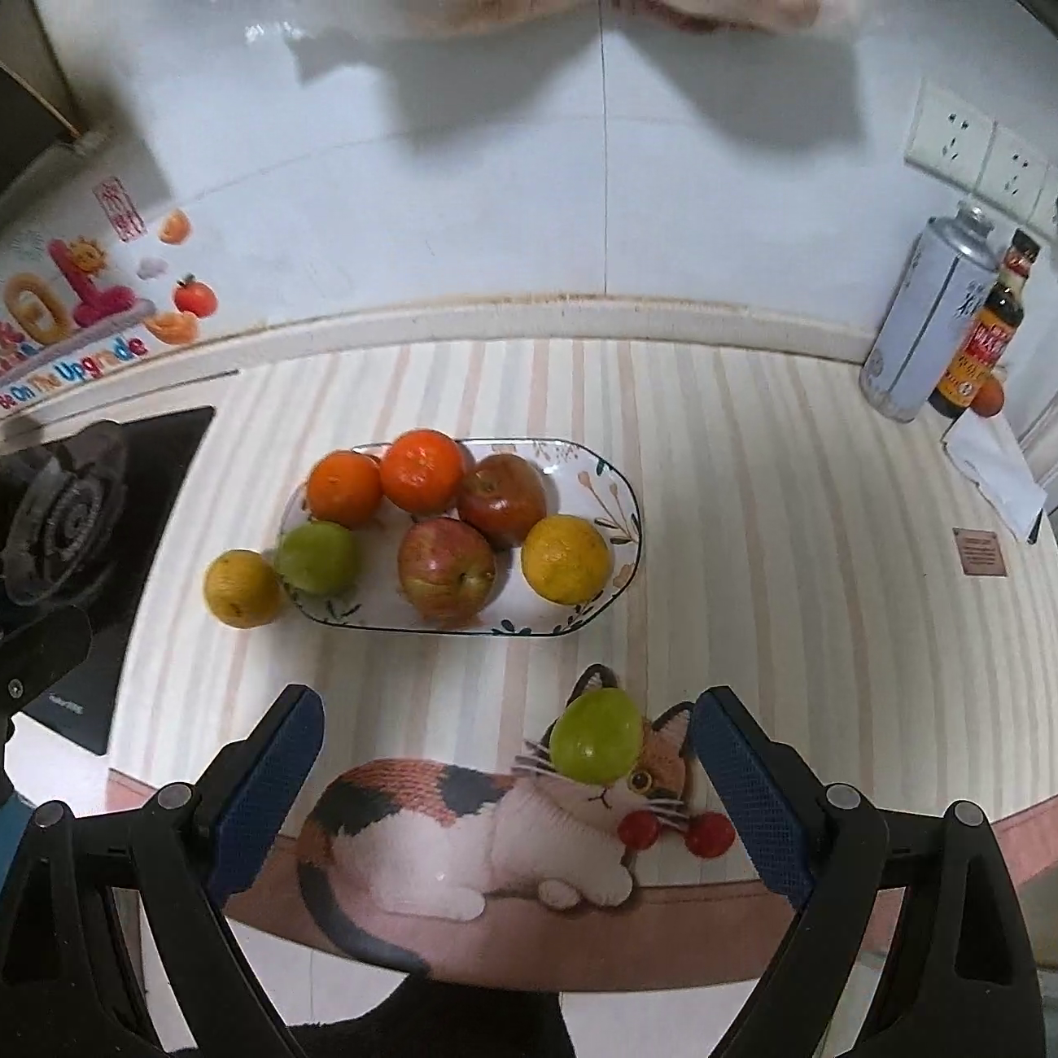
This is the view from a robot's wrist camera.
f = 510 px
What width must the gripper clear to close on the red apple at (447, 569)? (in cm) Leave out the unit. 6.2
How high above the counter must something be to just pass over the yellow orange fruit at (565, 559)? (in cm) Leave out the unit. 6.1
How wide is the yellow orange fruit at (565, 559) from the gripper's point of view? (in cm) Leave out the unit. 5.7
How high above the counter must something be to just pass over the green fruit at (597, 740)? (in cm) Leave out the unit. 4.6
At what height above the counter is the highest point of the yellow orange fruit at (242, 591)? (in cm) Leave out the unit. 5.8
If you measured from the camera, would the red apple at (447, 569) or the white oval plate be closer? red apple
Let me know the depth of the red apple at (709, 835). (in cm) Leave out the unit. 27.1
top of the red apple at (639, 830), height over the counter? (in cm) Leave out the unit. 1.6
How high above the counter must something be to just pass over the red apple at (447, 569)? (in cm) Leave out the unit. 7.3
